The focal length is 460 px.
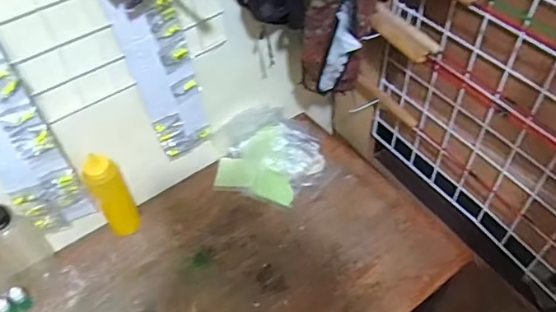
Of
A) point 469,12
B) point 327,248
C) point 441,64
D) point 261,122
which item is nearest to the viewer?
point 469,12

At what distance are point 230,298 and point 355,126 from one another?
0.494m

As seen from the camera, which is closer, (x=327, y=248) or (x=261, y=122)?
(x=327, y=248)

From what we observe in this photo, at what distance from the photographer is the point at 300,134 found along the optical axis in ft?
3.158

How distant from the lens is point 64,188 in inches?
29.61

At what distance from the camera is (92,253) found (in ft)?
2.839

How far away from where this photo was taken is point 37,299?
31.96 inches

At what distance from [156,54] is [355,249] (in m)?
0.490

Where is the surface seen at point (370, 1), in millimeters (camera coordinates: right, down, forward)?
(140, -236, 707)

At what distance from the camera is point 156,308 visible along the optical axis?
786 millimetres

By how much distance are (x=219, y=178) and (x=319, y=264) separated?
28.0 cm

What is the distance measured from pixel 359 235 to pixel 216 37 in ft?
1.482

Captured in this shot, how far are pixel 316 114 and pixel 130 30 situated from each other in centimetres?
55.7

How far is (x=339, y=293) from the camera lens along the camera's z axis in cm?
80.6

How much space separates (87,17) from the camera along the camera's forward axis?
648 mm

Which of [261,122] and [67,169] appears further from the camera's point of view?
[261,122]

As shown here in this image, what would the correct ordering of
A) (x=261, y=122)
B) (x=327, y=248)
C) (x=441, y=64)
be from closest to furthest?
(x=441, y=64)
(x=327, y=248)
(x=261, y=122)

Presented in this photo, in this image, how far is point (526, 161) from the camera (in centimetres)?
72.0

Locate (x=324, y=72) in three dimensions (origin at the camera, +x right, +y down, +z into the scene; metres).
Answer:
(0.081, -0.144, 0.801)

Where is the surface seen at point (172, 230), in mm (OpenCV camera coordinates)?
(-204, 145, 888)

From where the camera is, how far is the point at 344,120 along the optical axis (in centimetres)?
113.0

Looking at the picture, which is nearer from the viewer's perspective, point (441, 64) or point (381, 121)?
point (441, 64)

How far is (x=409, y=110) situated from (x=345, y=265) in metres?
0.321
